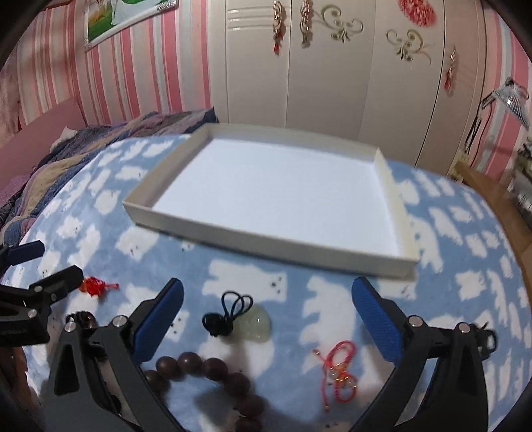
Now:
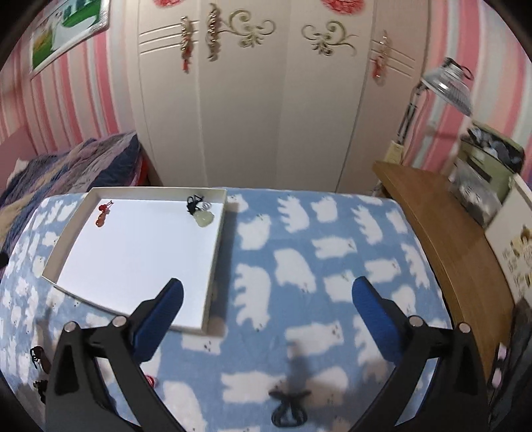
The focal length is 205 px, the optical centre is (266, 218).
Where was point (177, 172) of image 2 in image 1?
hidden
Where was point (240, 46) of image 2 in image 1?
[331, 38]
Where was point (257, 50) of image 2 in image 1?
[346, 45]
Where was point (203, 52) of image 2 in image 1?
[296, 38]
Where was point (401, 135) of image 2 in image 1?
[467, 145]
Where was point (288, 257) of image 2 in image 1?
[438, 215]
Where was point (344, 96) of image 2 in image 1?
[420, 102]
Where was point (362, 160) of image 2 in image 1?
[430, 165]
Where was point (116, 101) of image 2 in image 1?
[183, 79]
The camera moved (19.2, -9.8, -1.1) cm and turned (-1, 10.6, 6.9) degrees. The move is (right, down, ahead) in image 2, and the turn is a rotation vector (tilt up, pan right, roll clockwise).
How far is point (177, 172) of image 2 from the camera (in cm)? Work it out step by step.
Same point in image 1: hidden, so can't triangulate
Depth by eye: about 111.3 cm
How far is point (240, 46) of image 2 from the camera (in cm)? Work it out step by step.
Same point in image 1: (331, 38)
Lens distortion: too large to triangulate
Depth by eye: about 65.9 cm
